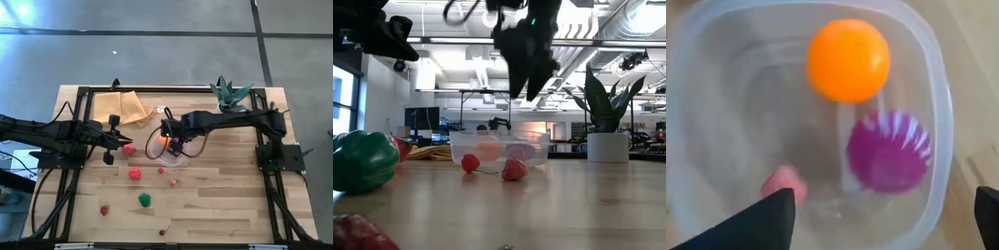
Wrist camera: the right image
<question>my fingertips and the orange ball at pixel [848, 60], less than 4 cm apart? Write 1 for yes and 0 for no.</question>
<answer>0</answer>
